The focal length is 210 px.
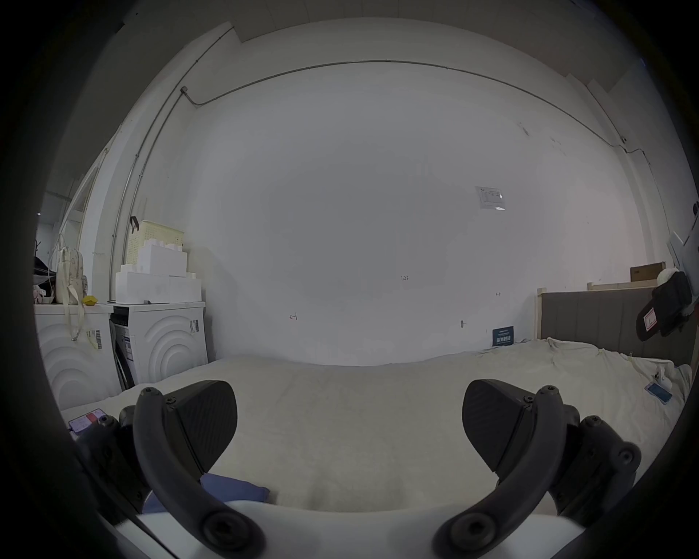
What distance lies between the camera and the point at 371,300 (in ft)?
3.708

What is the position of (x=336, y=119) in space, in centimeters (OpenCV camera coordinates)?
(-10.5, -120.7, 124.3)

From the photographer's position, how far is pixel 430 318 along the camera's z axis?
1096mm

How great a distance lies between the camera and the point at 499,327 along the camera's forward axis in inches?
41.46

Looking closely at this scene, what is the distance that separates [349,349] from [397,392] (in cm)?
47.3

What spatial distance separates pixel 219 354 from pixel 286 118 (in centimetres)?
186.8

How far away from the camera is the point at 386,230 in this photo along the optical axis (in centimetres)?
115.2

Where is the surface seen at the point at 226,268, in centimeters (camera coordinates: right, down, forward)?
(-83.2, -8.2, 122.7)

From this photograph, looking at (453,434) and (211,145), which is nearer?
(453,434)

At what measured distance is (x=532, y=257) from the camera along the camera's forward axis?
105.7cm

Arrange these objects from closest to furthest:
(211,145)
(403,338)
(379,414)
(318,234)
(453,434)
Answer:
1. (453,434)
2. (379,414)
3. (403,338)
4. (318,234)
5. (211,145)

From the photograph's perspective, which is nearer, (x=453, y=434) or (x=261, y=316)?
(x=453, y=434)

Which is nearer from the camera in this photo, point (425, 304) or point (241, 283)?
point (425, 304)

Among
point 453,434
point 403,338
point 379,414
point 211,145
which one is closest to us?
point 453,434

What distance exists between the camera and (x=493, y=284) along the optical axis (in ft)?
3.539

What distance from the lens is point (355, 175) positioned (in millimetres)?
1192

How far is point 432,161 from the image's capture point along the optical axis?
1.161 metres

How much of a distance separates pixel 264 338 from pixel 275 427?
2.563 feet

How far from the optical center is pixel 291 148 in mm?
1251

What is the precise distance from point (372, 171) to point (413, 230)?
467 millimetres

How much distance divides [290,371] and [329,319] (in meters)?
0.360

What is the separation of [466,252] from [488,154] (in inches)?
33.39

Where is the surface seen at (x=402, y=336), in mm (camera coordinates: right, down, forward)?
(289, 313, 1098)
